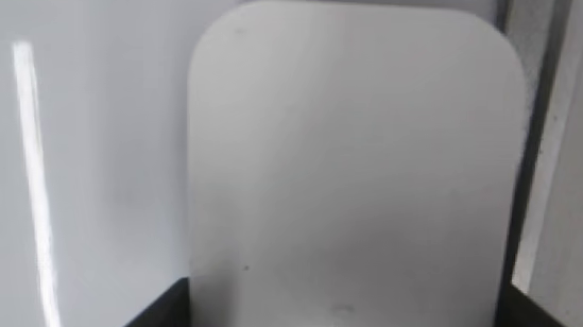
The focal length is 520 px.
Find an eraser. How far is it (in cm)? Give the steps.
Pixel: (345, 241)
Edges: (191, 237), (506, 237)
Size in the image = 506 - 191 = 315 px
Actual size ≈ 6.0 cm
Depth = focal length * actual size / size in the image = 520 * 6.0 / 315 = 9.9 cm
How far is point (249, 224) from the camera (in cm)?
10.0
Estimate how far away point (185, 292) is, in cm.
10.6
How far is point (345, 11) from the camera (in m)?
0.09
